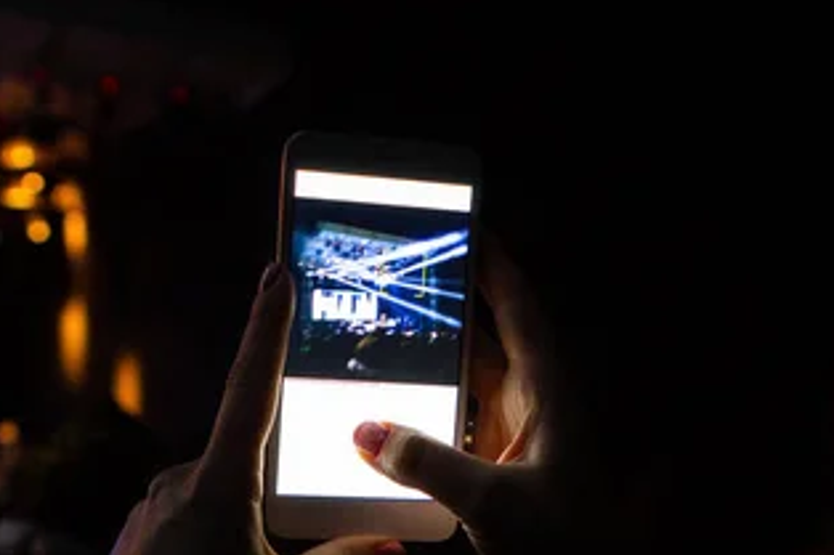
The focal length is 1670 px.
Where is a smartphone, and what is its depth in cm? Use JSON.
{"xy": [370, 330], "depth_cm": 60.9}
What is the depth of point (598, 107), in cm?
70.8
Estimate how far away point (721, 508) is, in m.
0.644
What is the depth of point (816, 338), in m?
0.654
